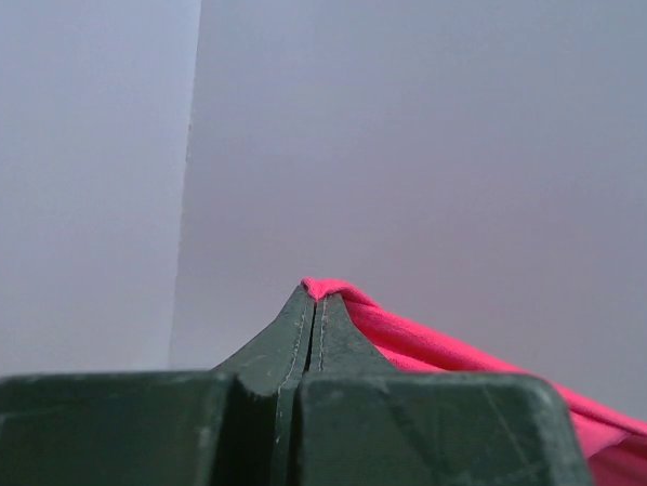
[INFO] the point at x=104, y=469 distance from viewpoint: 1.2 in
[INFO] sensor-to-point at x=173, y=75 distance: 22.4 in
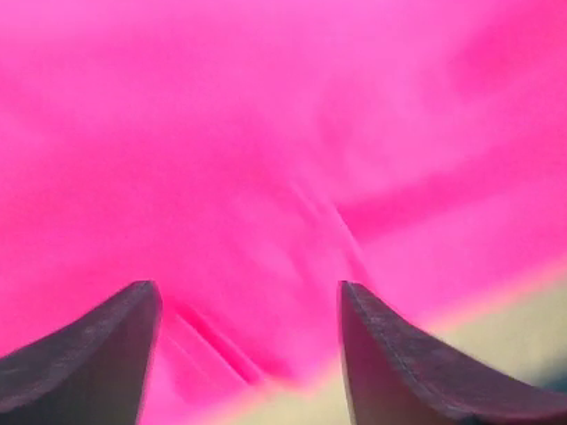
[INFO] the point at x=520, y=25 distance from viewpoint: 11.7 in
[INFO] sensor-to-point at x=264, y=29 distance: 9.3 in
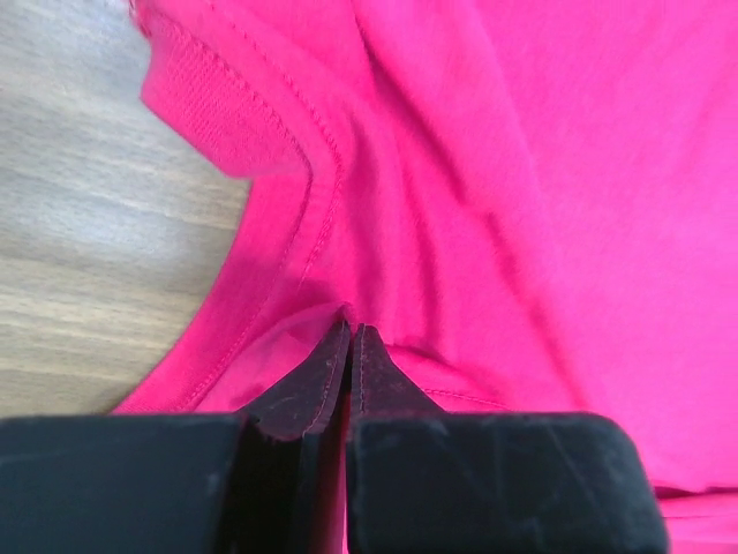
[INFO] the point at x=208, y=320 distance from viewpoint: 6.4 in
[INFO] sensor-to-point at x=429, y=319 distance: 7.2 in
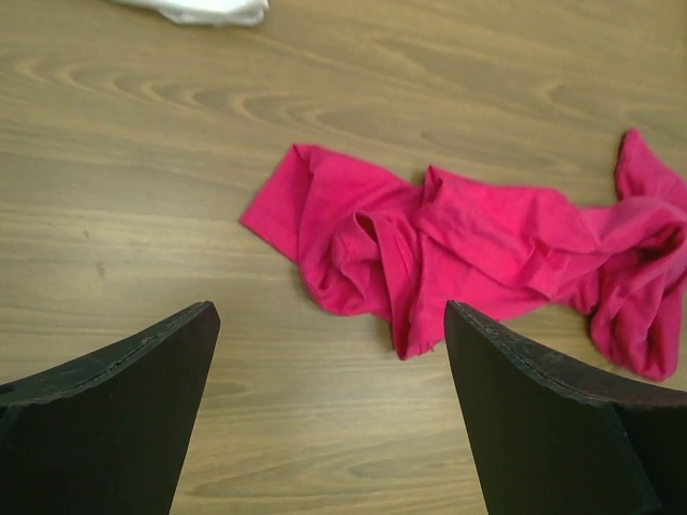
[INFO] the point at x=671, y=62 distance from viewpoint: 19.0 in
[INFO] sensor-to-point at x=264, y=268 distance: 12.4 in
